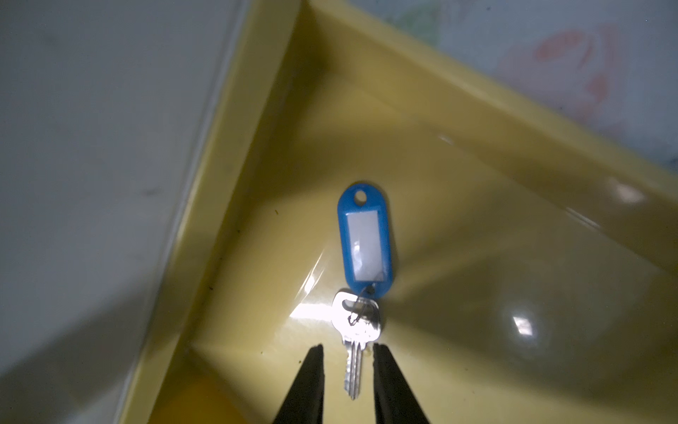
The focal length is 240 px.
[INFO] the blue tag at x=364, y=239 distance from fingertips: 5 cm
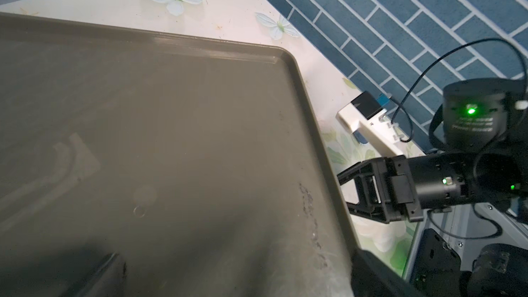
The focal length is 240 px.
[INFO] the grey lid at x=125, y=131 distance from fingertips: 8 cm
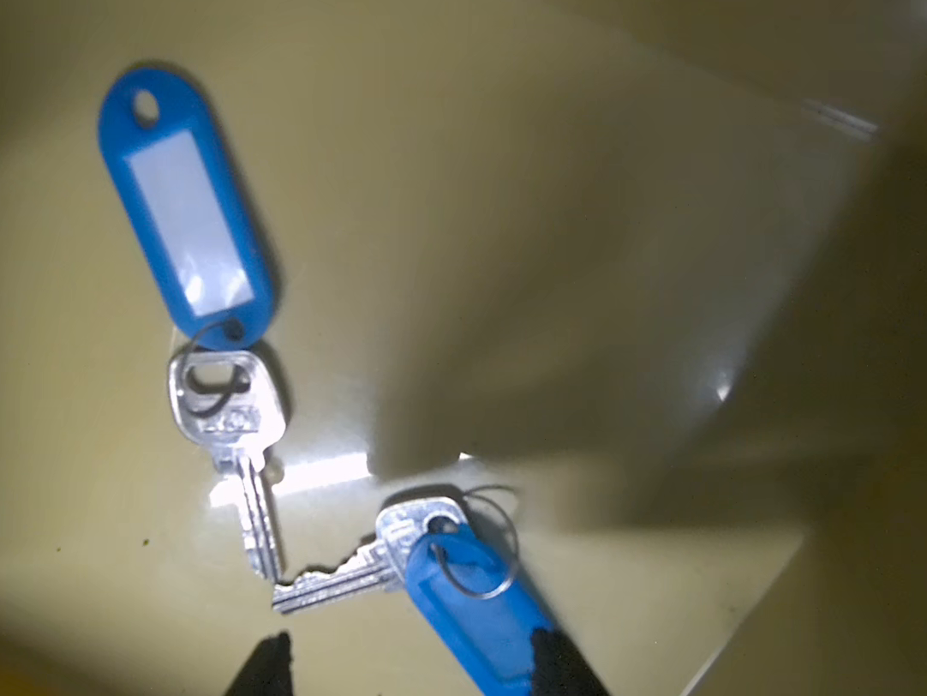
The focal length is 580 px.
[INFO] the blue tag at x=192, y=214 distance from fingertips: 8 cm
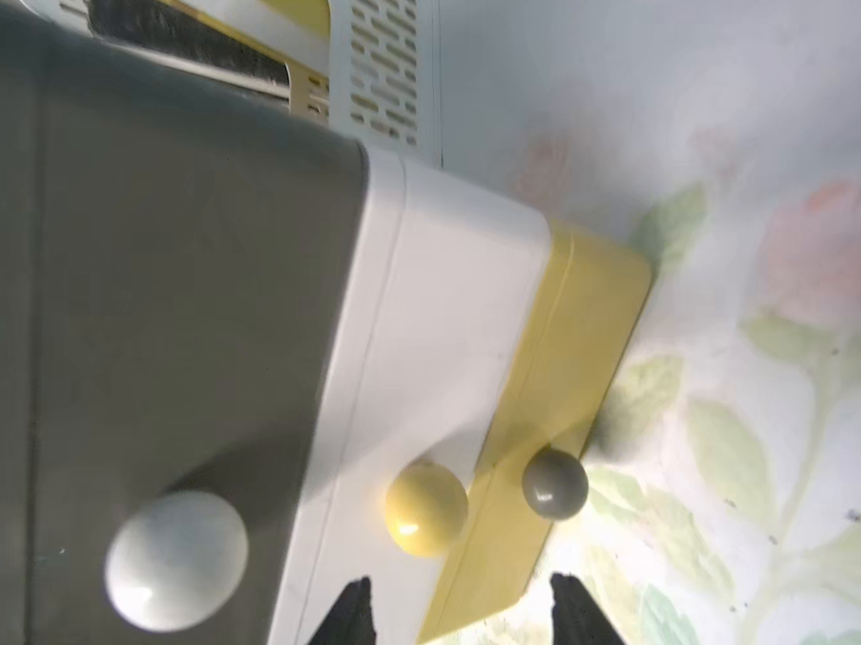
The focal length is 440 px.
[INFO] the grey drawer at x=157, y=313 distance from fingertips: 9 cm
